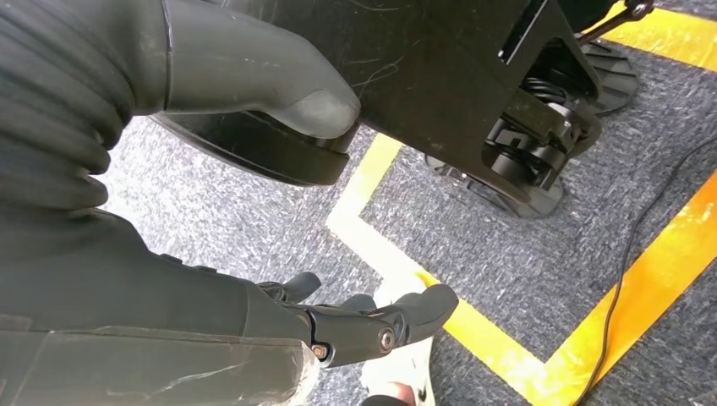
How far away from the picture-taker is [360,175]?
2.608 ft

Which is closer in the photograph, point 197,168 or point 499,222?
point 499,222

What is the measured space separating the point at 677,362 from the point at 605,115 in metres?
0.364

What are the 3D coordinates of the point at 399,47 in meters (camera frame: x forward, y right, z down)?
(0.145, 0.017, -0.064)

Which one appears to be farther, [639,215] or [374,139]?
[374,139]

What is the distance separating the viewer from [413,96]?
0.519ft

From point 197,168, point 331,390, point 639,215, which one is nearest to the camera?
point 639,215

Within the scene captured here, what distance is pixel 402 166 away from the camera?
743 millimetres

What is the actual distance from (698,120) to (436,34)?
22.43 inches

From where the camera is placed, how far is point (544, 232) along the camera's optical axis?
0.589 m

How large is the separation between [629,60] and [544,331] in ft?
1.445

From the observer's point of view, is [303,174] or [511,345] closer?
[303,174]

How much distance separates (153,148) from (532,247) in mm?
1249

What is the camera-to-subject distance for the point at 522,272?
60.0cm

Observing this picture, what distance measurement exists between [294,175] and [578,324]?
567 millimetres

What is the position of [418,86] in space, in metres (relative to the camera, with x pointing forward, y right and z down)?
(0.157, 0.027, -0.052)

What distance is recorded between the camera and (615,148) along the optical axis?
0.551 meters

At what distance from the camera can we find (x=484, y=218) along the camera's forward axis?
2.110ft

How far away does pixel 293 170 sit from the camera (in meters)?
0.156

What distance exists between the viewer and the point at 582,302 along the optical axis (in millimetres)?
549

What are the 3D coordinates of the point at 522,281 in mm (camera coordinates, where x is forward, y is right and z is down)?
(599, 272, 121)

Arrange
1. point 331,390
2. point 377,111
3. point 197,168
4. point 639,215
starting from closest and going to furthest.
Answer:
point 377,111, point 639,215, point 331,390, point 197,168

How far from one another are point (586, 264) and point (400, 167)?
367mm
